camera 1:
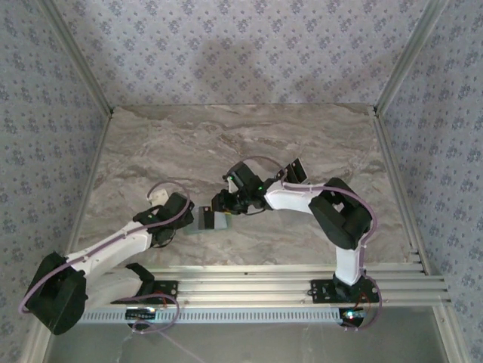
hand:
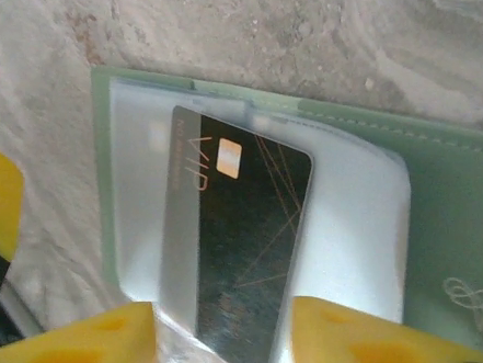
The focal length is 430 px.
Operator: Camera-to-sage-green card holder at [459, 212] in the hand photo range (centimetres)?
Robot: Approximately 10 centimeters.
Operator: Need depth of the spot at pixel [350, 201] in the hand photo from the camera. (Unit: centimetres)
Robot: About 12 centimeters from the camera.
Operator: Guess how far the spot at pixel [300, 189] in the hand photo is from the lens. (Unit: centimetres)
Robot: The depth is 12 centimeters.
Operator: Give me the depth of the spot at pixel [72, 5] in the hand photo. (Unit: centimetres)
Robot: About 19 centimeters from the camera.
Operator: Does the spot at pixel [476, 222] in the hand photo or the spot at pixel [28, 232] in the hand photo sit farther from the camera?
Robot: That's the spot at pixel [28, 232] in the hand photo.
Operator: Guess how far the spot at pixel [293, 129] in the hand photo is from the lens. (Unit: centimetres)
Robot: Roughly 12 centimeters from the viewpoint.
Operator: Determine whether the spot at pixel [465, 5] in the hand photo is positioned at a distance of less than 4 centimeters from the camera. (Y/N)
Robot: N
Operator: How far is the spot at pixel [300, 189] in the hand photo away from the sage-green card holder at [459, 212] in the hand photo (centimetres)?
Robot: Somewhere around 4 centimeters.
